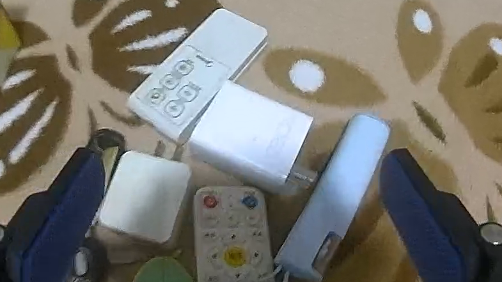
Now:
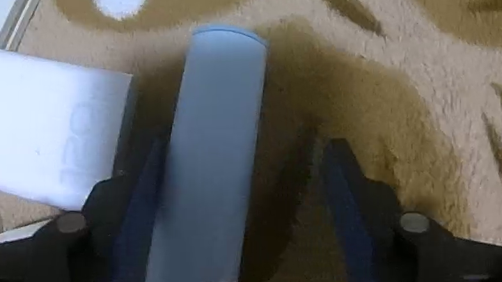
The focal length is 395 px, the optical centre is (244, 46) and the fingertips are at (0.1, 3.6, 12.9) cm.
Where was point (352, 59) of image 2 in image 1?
[425, 150]
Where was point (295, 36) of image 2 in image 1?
[399, 130]
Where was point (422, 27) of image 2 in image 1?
[466, 143]
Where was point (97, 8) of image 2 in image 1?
[291, 80]
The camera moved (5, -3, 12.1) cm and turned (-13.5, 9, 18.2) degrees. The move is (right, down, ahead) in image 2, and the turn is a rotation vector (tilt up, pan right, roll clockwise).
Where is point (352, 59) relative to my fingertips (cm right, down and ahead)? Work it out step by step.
Same point in image 1: (425, 150)
Lens distortion: too large to triangulate
Depth by eye ≈ 14.6 cm
Right of the camera = (x - centre x) · depth / focal length = (352 - 244) · 14.6 / 395 = 4.0 cm
Down from the camera = (y - centre y) · depth / focal length = (59 - 46) · 14.6 / 395 = 0.5 cm
From the fingertips = (right, down, depth) - fingertips = (4.0, 0.5, 14.6) - (0.1, 3.6, 12.9) = (3.9, -3.1, 1.7) cm
Would closing now pinch that exact spot? no
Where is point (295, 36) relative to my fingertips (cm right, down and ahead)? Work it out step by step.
Same point in image 1: (399, 130)
Lens distortion: too large to triangulate
Depth by eye ≈ 15.2 cm
Right of the camera = (x - centre x) · depth / focal length = (295 - 244) · 15.2 / 395 = 2.0 cm
Down from the camera = (y - centre y) · depth / focal length = (36 - 46) · 15.2 / 395 = -0.4 cm
From the fingertips = (right, down, depth) - fingertips = (2.0, -0.4, 15.2) - (0.1, 3.6, 12.9) = (1.9, -4.0, 2.3) cm
Would closing now pinch that exact spot? no
